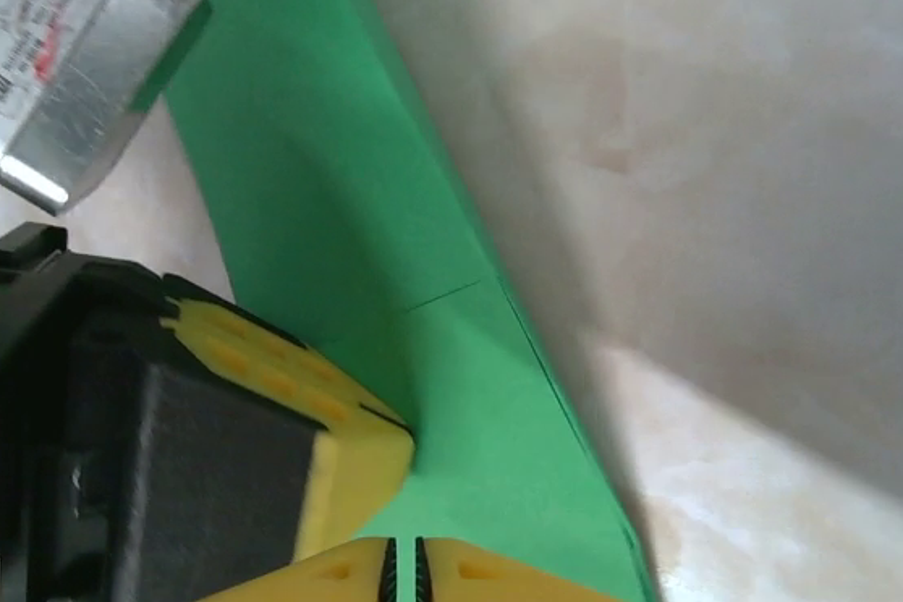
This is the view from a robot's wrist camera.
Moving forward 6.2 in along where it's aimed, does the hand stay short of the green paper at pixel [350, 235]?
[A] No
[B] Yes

A

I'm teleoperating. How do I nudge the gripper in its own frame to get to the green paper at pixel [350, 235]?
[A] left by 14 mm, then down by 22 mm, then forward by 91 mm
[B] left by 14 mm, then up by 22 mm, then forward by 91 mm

B

